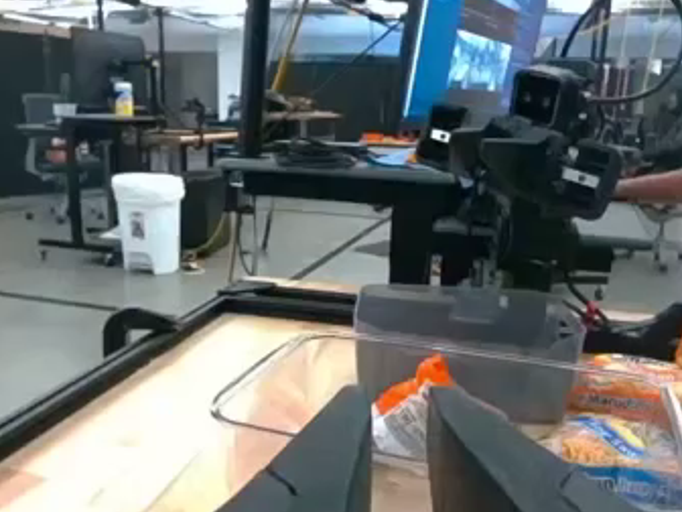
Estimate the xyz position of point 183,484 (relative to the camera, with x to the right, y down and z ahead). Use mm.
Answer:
(-108, 158, 443)

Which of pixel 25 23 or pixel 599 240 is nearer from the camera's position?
pixel 599 240

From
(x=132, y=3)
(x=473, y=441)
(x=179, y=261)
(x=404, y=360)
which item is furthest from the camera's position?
(x=132, y=3)

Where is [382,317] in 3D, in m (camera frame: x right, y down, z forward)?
(0.043, 0.065, 0.675)

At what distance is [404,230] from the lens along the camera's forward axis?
117.4 cm

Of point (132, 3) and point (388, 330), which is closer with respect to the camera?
point (388, 330)

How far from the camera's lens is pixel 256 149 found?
4.313ft

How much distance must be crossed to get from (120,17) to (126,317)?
5157 mm

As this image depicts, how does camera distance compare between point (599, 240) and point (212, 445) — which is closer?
point (212, 445)

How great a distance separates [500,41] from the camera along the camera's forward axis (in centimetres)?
124.6

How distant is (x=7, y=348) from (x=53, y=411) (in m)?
2.757

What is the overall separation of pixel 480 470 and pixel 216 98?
17.784 feet

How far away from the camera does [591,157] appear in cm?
53.4

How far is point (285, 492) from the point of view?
0.067 meters

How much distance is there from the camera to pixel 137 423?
20.75 inches

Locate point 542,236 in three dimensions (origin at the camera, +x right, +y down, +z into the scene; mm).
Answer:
(214, -20, 701)

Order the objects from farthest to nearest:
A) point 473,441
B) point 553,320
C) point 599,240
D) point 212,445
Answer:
point 599,240, point 553,320, point 212,445, point 473,441

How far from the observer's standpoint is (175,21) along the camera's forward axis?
5248 mm

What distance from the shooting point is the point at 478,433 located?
0.275 ft

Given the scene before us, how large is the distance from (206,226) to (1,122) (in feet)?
7.772

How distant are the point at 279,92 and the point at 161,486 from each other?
3.414 ft

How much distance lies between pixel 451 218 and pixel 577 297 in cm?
40.8

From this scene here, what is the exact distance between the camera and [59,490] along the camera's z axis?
430 millimetres
